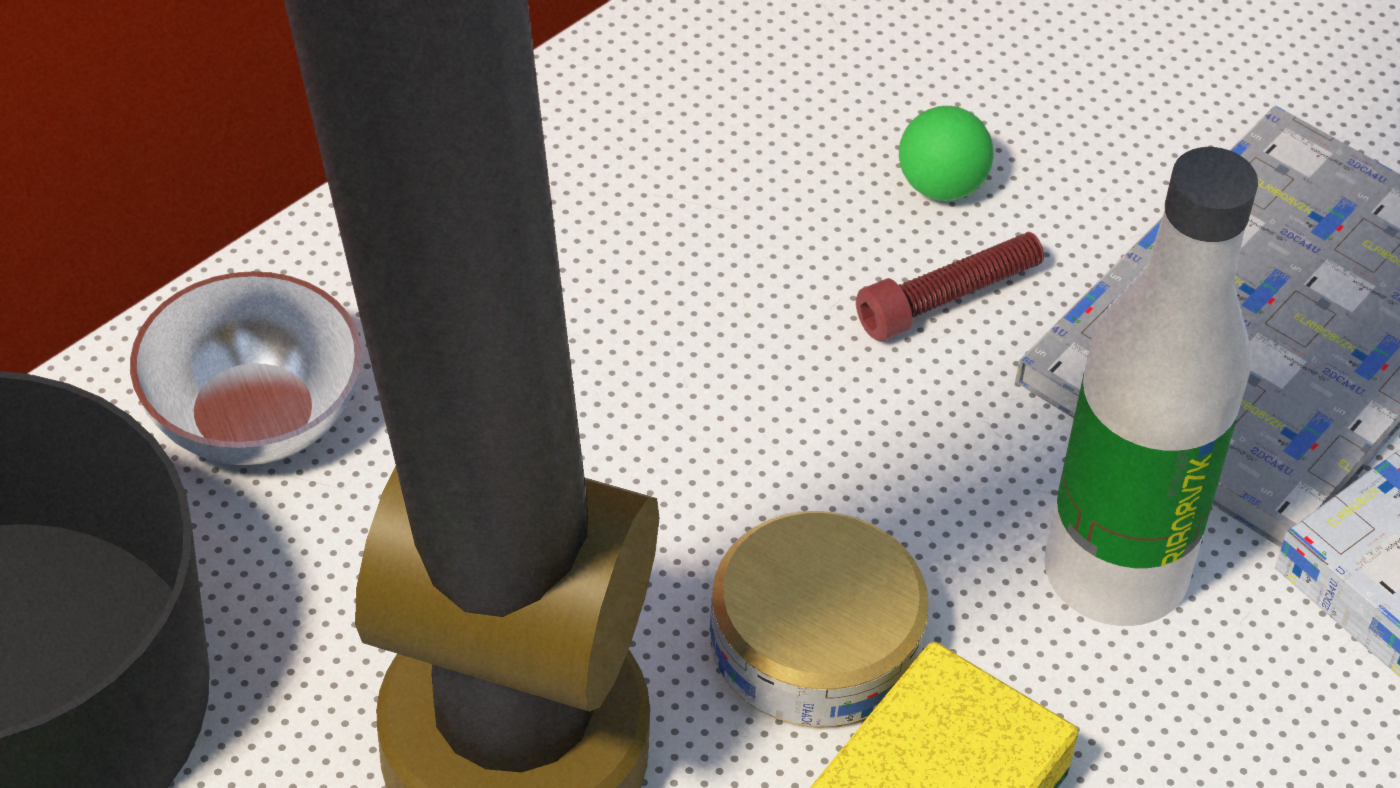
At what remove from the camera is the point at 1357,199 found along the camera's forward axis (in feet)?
4.254

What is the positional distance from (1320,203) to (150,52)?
62.8 centimetres

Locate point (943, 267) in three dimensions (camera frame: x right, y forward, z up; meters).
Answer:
(0.107, 1.261, 0.055)

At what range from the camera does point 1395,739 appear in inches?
44.60

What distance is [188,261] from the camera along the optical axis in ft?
5.468

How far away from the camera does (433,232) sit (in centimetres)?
77.2

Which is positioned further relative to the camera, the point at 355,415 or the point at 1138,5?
the point at 1138,5

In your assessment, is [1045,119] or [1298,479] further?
[1045,119]

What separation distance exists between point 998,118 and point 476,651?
0.465 meters

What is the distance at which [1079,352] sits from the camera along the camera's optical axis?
1233 mm

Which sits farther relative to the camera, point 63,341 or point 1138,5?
point 63,341

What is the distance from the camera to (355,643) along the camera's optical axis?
114.4 centimetres

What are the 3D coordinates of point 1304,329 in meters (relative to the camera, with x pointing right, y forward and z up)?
(0.262, 1.246, 0.028)

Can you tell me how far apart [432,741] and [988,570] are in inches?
9.75

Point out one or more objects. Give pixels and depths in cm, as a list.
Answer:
- bowl (246, 366): 122.7 cm
- bottle (1157, 406): 105.6 cm

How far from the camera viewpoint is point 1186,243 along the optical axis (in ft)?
3.318

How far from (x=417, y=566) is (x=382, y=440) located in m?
0.229

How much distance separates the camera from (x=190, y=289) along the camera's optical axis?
47.60 inches
